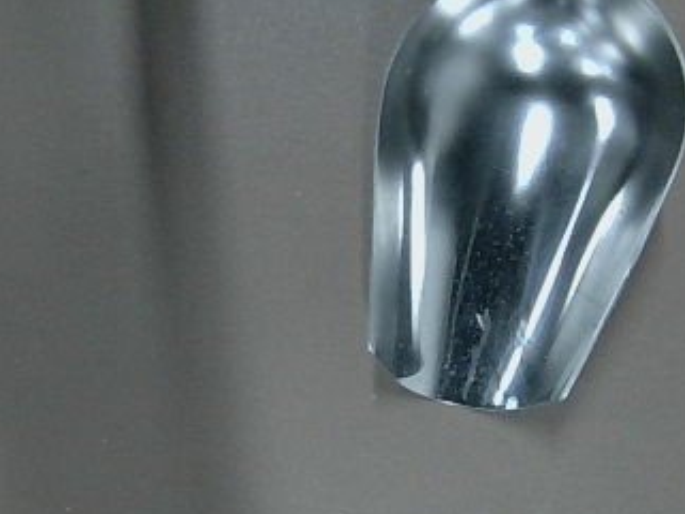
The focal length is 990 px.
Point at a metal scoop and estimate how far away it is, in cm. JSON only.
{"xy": [530, 180], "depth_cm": 31.2}
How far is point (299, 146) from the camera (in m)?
0.346
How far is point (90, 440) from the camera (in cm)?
35.3
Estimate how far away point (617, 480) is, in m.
0.347
